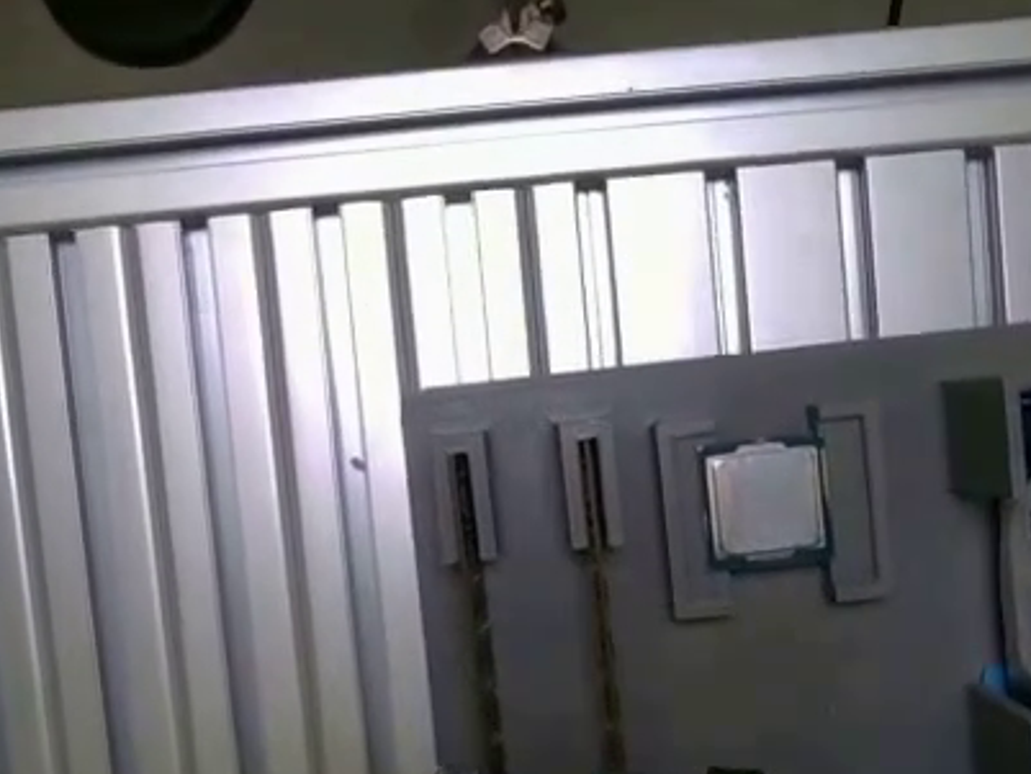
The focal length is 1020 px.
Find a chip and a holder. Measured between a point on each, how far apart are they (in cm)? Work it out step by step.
Chip: at (767, 507), depth ≈ 29.2 cm
Holder: at (818, 713), depth ≈ 30.7 cm
Difference in the image plane ≈ 6.6 cm
Depth difference = 30.7 - 29.2 = 1.5 cm
Distance = sqrt(difference in the image plane^2 + depth difference^2) = sqrt(6.6^2 + 1.5^2) = 6.8 cm
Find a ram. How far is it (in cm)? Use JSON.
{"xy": [600, 662], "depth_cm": 30.5}
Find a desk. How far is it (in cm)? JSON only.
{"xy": [204, 507], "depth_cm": 30.9}
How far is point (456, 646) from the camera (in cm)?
30.7
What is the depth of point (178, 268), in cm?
30.5
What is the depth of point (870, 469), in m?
0.293
